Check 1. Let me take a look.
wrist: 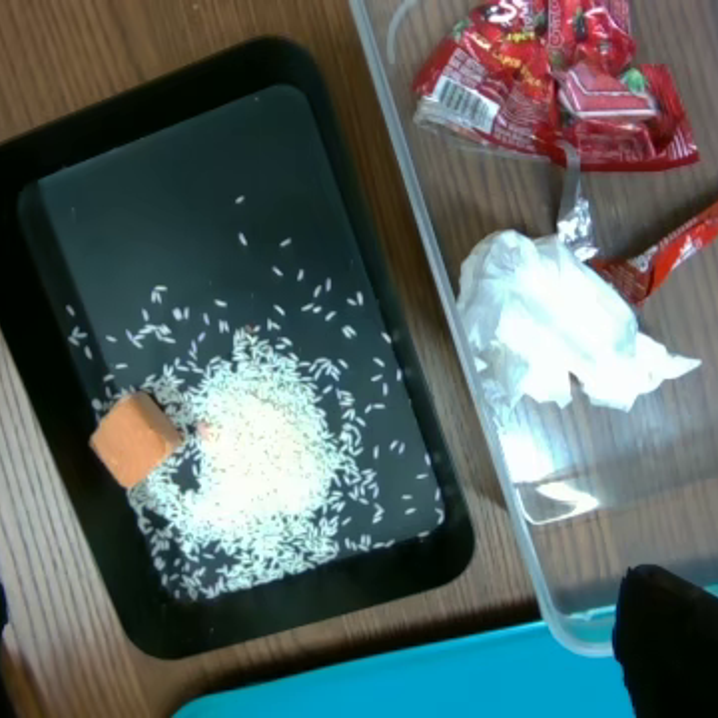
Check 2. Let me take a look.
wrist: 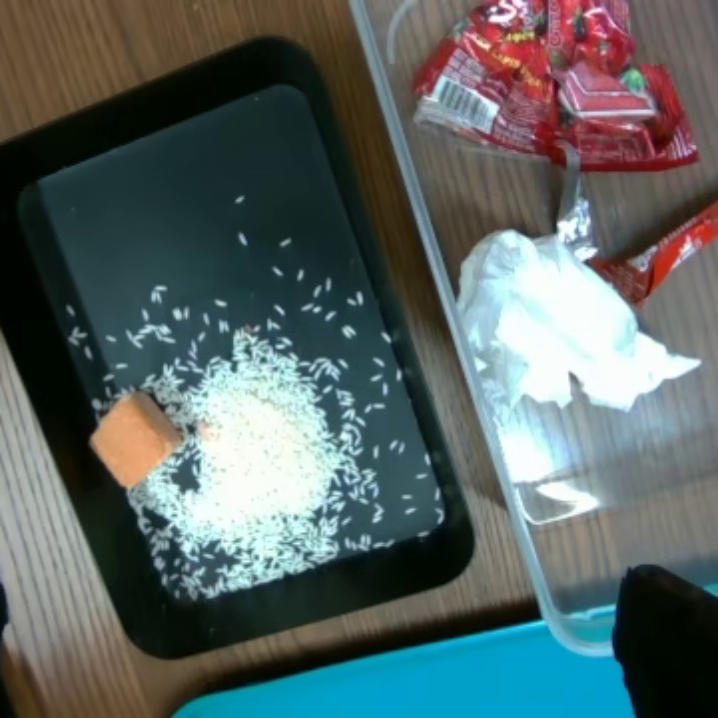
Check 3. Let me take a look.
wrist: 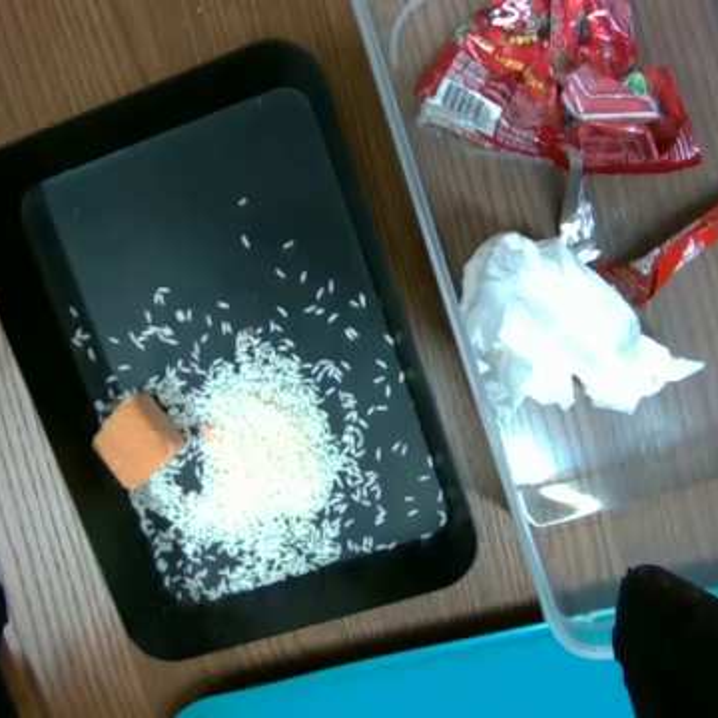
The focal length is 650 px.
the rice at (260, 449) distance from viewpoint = 35.0cm
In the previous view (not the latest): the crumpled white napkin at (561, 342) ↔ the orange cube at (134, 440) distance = 21.1cm
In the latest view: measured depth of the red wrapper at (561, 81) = 28.5cm
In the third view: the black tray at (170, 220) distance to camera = 33.7cm
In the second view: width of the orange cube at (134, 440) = 4.1cm
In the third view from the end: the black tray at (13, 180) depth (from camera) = 33.0cm
